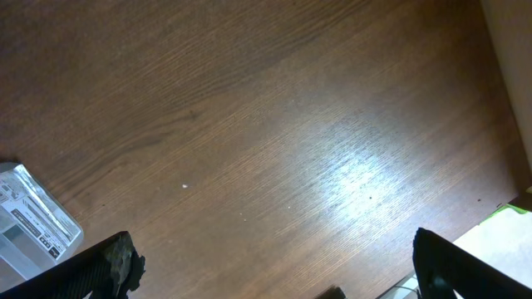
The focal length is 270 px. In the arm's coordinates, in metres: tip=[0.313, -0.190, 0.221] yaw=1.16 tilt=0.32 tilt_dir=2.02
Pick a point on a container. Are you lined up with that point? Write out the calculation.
Container: pixel (41, 232)
Spot straight below the gripper: (223, 141)
Gap right in the image ≈ -0.168 m
Gap up in the image ≈ -0.070 m
Image right, in the arm's axes = (cos(yaw), sin(yaw)) = (cos(1.16), sin(1.16)) = (0.399, 0.917)
Image up, in the arm's axes = (-sin(yaw), cos(yaw)) = (-0.917, 0.399)
Move = gap right × image right + gap up × image up = -0.168 × (0.399, 0.917) + (-0.070) × (-0.917, 0.399) = (-0.003, -0.182) m
New position = tip + move = (0.313, -0.190) + (-0.003, -0.182) = (0.310, -0.372) m
Length of the move = √((-0.003)² + (-0.182)²) = 0.182 m
Lined up (within 0.02 m)? 0.182 ≥ 0.02, so no
